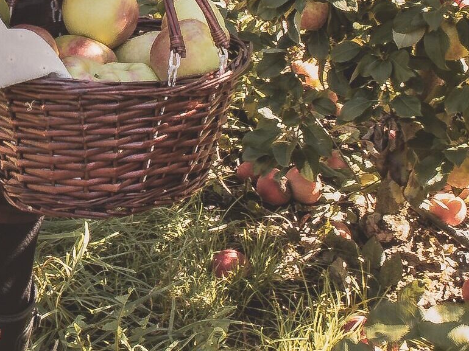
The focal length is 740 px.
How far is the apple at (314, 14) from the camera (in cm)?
170.7
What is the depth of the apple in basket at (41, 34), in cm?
111.8
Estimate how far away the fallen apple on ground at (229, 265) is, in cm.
213.3
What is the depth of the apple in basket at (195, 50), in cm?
112.6
